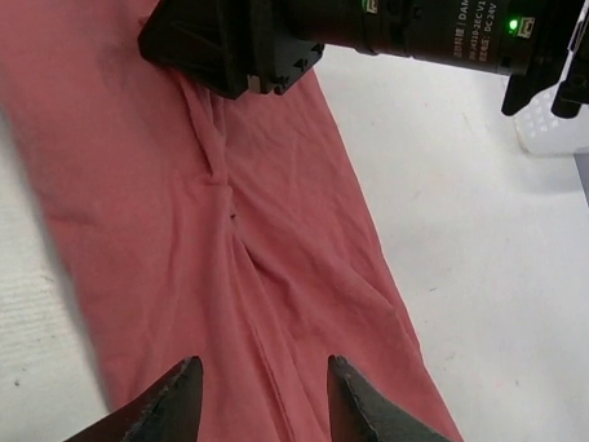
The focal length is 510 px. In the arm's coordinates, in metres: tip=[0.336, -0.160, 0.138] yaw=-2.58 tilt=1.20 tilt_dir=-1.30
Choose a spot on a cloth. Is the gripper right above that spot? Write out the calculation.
Cloth: pixel (209, 221)
Where the gripper would land: (125, 383)
Offset right in the picture ~ 0.041 m
Offset up in the picture ~ 0.093 m
Picture right, in the arm's axes = (cos(yaw), sin(yaw)) = (cos(-2.58), sin(-2.58)) = (-0.846, -0.533)
Picture up, in the arm's axes = (-sin(yaw), cos(yaw)) = (0.533, -0.846)
Move = offset right * picture right + offset up * picture up = 0.041 * (-0.846, -0.533) + 0.093 * (0.533, -0.846) = (0.015, -0.101) m
Target = tip + move = (0.336, -0.160) + (0.015, -0.101) = (0.351, -0.261) m
Distance to move = sqrt(0.015**2 + (-0.101)**2) = 0.102 m
Lined up (within 0.02 m)? 0.102 >= 0.02, so no
